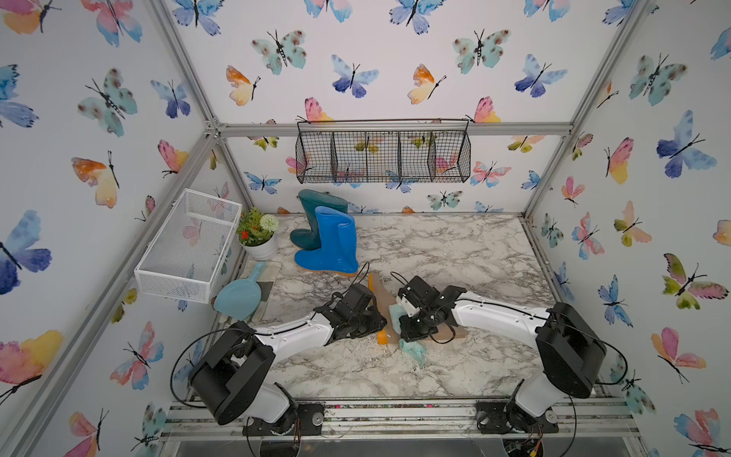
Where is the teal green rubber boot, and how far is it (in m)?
(305, 239), 1.089 m
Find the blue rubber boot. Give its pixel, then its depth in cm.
(337, 231), 85.0 cm
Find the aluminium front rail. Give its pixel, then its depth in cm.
(597, 419), 76.5 cm
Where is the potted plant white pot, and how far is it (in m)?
(258, 238), 1.028 m
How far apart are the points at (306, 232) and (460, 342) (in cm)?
64.8
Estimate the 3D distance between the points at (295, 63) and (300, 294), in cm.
71.6
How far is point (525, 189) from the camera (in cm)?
117.5
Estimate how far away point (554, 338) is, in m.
0.448
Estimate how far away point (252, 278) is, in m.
0.993
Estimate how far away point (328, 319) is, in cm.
63.2
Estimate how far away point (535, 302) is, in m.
0.970
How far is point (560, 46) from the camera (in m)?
0.791
